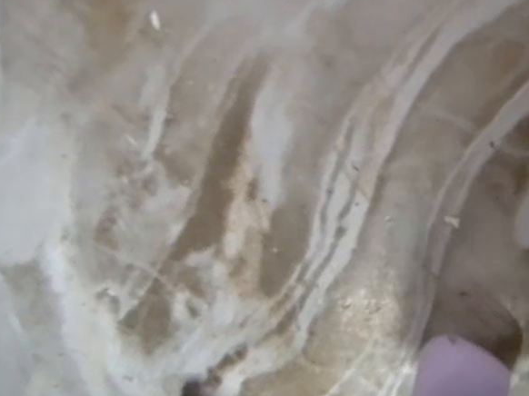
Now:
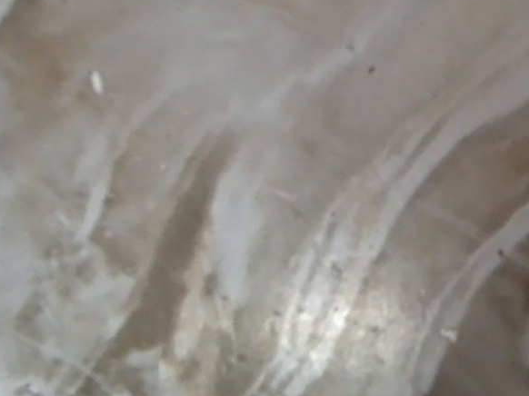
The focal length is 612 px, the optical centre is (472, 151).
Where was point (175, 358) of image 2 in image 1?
[226, 257]
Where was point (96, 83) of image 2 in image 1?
[154, 20]
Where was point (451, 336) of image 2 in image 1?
[454, 222]
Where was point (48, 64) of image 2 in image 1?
[116, 8]
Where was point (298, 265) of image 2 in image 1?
[324, 167]
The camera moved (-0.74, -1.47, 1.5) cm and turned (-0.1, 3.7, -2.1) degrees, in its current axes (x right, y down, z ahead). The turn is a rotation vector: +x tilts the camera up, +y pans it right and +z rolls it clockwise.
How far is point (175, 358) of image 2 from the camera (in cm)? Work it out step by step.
In image 1: (226, 257)
Lens distortion: small, but non-square pixels can throw off triangulation
Depth by eye ≈ 10.1 cm
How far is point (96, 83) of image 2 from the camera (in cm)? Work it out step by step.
In image 1: (154, 20)
Lens distortion: small, but non-square pixels can throw off triangulation
Depth by eye ≈ 9.0 cm
